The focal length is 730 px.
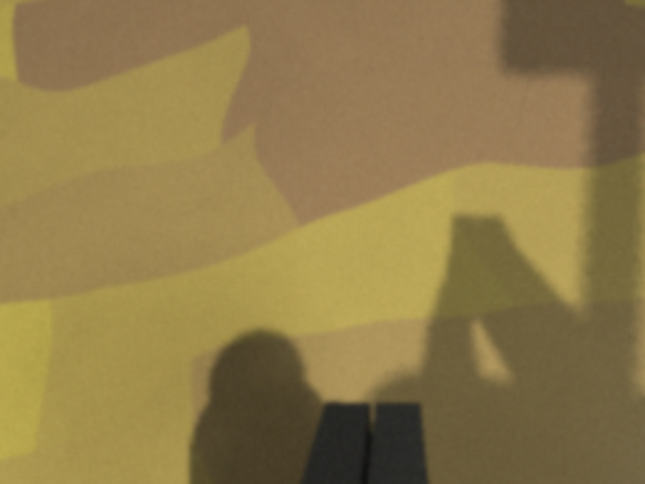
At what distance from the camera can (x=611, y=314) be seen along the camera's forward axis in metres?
0.215

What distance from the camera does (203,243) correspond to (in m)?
0.273

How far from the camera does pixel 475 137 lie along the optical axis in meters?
0.248

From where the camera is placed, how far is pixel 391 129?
0.260 metres

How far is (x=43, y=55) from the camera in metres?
0.329

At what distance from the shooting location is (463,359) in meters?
0.228

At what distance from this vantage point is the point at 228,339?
0.258m

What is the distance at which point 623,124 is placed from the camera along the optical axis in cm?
23.0
